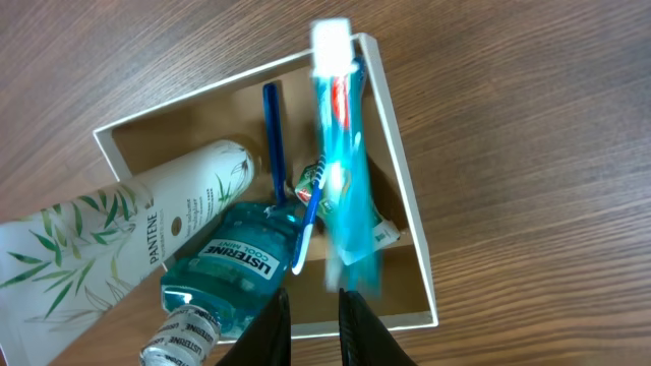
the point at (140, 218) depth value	16.9 cm.
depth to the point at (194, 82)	29.8 cm.
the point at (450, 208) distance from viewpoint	29.0 cm.
